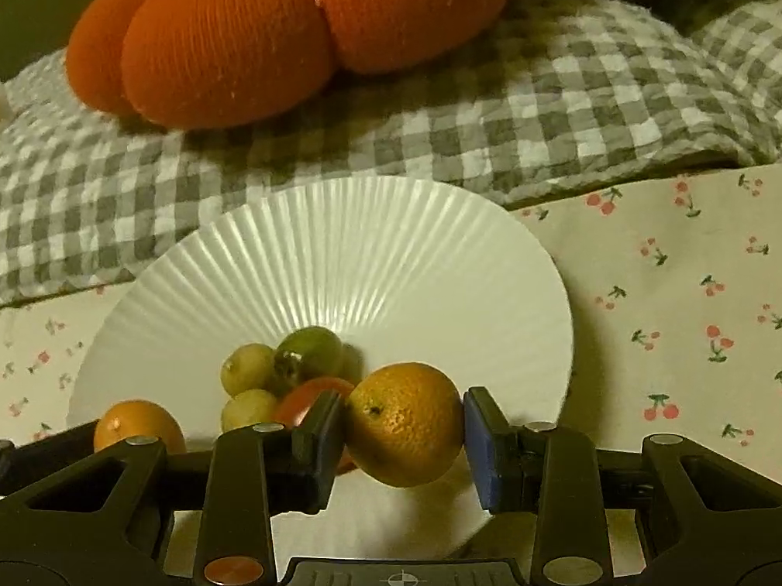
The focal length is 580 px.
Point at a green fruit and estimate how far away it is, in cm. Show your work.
Location: (311, 351)
Opposite edges: (273, 366), (341, 345)
Apparent size = √((341 − 273)² + (366 − 345)²) = 71 px
Actual size ≈ 2.9 cm
Depth = focal length × actual size ÷ apparent size = 580 × 2.9 ÷ 71 = 23.7 cm
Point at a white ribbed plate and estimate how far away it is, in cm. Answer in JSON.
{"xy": [418, 271], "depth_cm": 25.5}
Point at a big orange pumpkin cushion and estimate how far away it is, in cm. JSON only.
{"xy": [216, 33], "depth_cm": 27.1}
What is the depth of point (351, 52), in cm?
28.9
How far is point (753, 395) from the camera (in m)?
0.190
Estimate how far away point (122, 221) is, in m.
0.327
